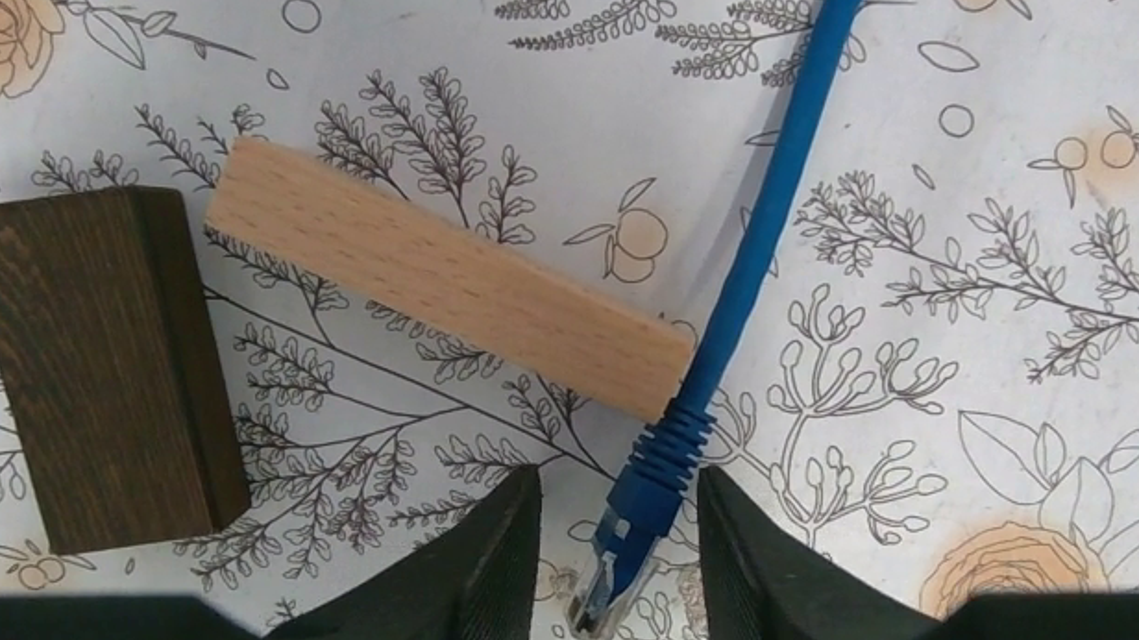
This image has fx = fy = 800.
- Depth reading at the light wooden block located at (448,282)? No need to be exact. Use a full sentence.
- Along the camera's viewing axis, the light wooden block located at (448,282) is 120 mm out.
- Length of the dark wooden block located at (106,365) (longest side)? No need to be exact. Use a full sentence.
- Measured along its longest side, the dark wooden block located at (106,365) is about 59 mm.
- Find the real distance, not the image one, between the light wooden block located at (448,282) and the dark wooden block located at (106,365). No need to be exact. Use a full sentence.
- The light wooden block located at (448,282) and the dark wooden block located at (106,365) are 62 mm apart.
